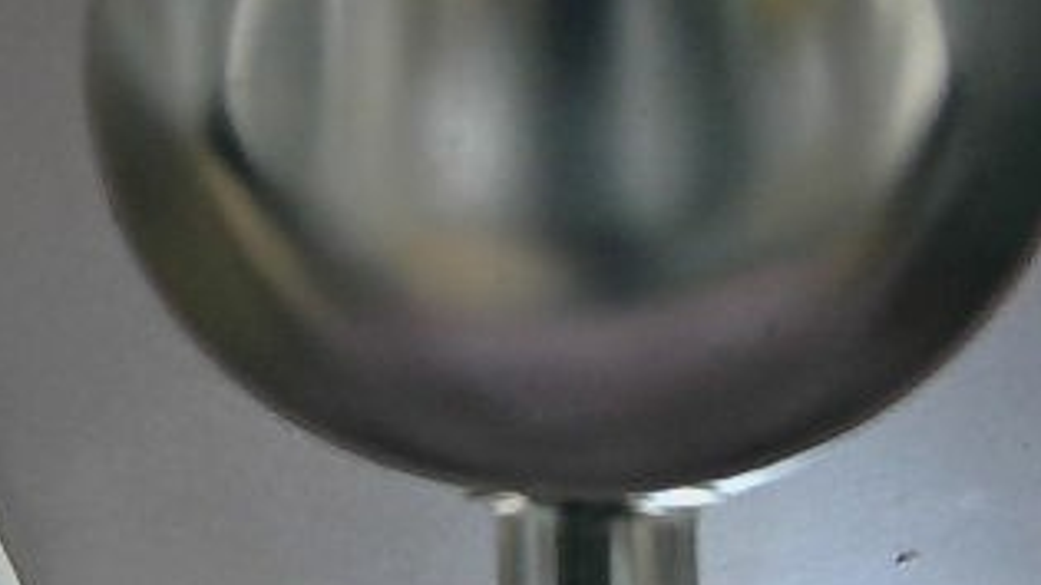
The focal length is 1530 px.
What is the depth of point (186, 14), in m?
0.137
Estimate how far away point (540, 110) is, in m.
0.122
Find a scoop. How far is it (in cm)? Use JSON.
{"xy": [589, 57], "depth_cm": 12.3}
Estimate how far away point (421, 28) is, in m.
0.126
